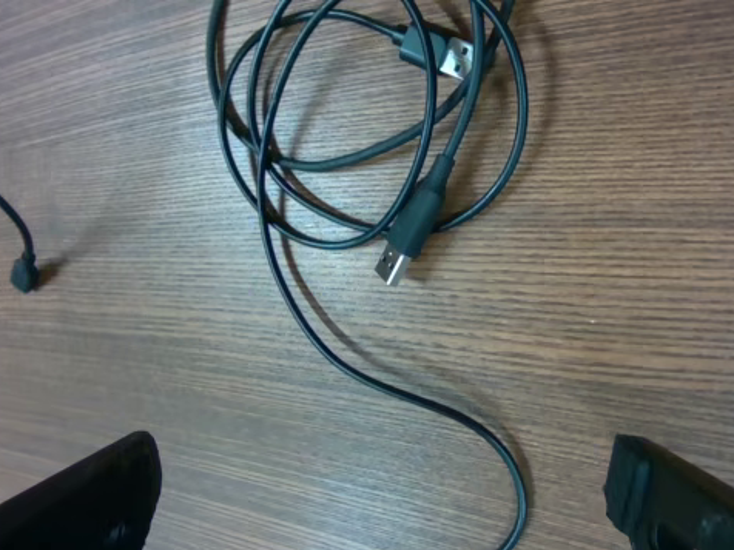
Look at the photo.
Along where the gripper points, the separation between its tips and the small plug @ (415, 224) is 0.093 m.
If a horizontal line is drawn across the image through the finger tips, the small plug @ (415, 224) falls above it.
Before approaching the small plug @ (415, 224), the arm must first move 0.008 m right and 0.015 m up.
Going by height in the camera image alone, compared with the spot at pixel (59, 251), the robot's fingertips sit lower.
